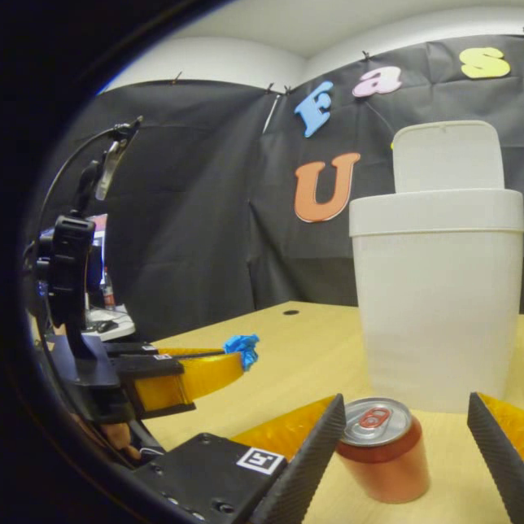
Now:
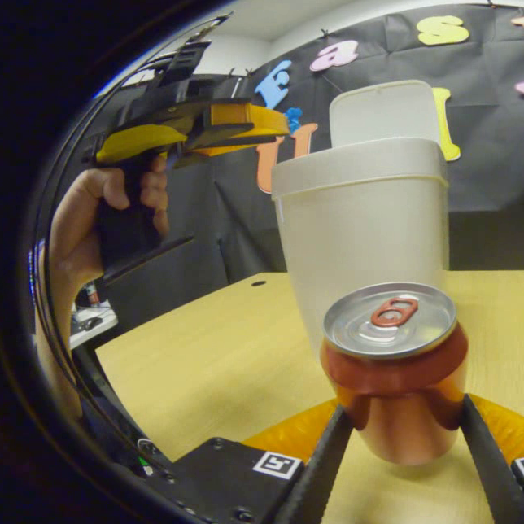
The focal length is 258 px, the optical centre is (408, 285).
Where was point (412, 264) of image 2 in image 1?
[495, 314]
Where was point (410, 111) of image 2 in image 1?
[475, 153]
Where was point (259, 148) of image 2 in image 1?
[298, 173]
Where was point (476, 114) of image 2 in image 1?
[520, 156]
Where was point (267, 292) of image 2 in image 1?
[303, 322]
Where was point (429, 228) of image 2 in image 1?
[514, 281]
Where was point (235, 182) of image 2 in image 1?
[271, 205]
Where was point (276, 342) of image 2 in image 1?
[323, 379]
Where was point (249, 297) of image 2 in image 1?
[283, 325]
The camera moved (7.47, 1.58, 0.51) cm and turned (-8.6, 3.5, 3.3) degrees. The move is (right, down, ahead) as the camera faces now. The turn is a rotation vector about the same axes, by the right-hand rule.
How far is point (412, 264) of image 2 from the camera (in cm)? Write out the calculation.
Match in image 1: (495, 314)
Lens distortion: too large to triangulate
Estimated depth ~ 26.8 cm
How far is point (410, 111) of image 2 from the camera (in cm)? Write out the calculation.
Match in image 1: (475, 153)
Lens distortion: too large to triangulate
Estimated depth ~ 33.9 cm
